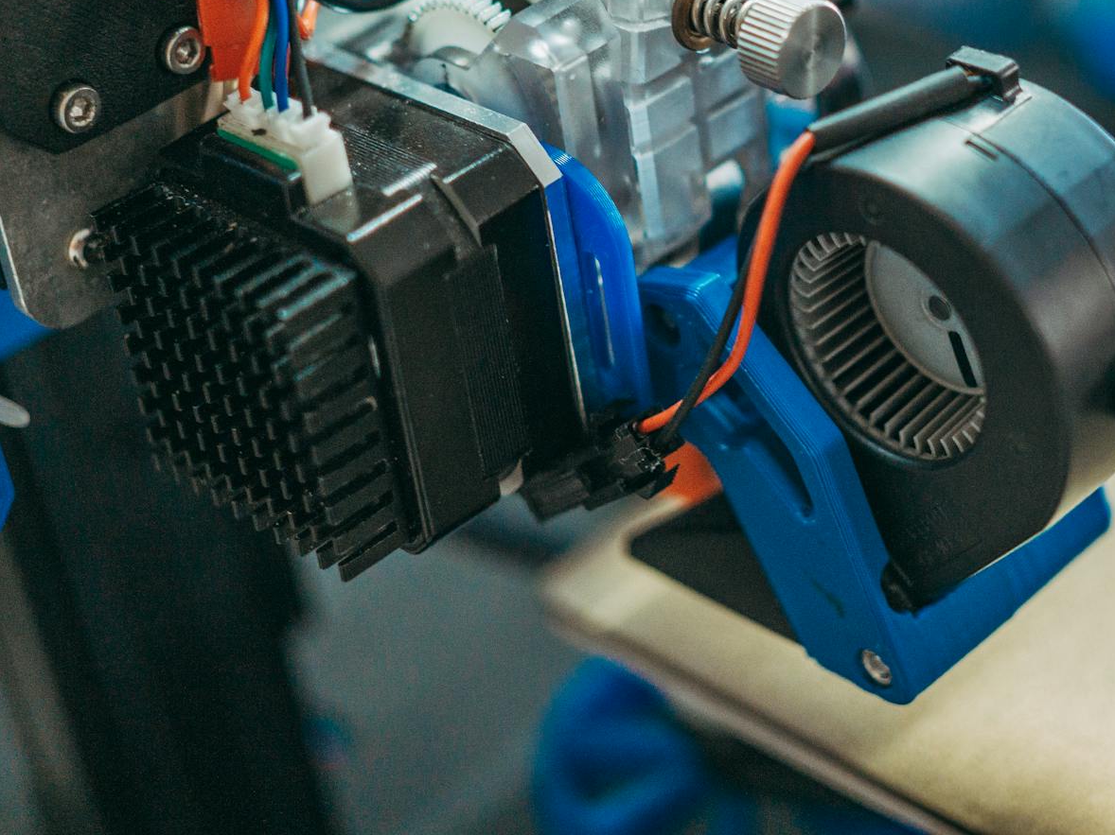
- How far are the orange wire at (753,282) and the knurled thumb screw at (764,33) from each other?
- About 2.8 centimeters apart.
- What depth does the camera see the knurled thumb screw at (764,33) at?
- Looks like 29.3 centimeters.
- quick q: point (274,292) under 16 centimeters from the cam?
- no
